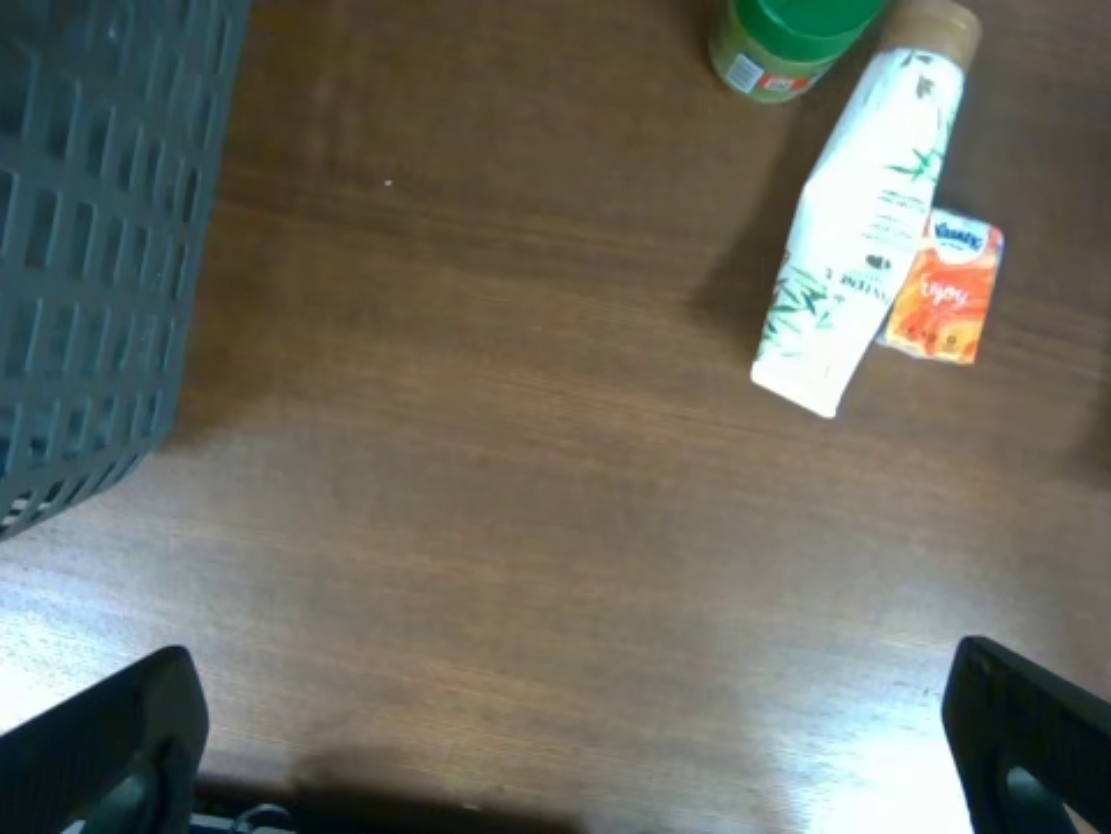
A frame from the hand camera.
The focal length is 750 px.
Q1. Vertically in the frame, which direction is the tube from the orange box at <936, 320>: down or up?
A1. Up

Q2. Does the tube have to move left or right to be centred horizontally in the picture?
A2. Left

